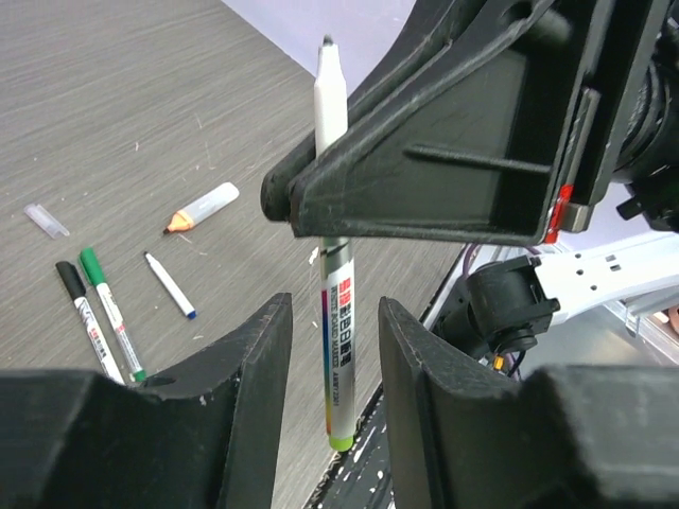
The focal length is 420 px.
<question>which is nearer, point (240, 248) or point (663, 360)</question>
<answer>point (240, 248)</answer>
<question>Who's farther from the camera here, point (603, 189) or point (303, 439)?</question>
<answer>point (303, 439)</answer>
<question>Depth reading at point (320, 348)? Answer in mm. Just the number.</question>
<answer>451</answer>
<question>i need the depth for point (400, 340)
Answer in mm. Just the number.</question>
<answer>104</answer>
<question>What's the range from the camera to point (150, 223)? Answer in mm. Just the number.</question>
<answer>449</answer>
